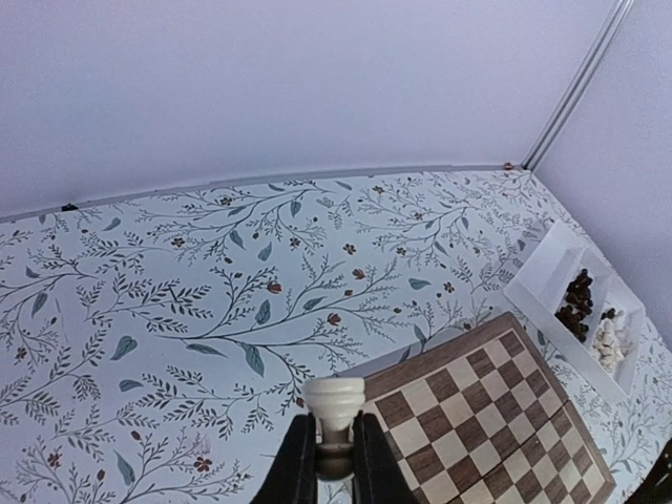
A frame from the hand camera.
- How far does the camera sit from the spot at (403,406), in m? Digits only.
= 0.307
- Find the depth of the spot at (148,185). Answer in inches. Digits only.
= 17.4
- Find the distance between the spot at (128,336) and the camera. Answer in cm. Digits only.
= 30.5
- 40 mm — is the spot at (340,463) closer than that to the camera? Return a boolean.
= false
